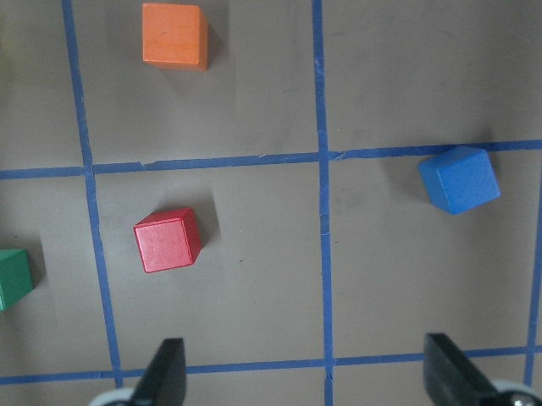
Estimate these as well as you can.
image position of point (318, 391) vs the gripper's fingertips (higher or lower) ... lower
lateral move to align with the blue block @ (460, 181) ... right 0.163 meters
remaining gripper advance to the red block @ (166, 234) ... 0.216 meters
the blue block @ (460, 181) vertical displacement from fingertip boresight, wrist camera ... up 0.059 meters
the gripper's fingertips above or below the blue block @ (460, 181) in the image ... below
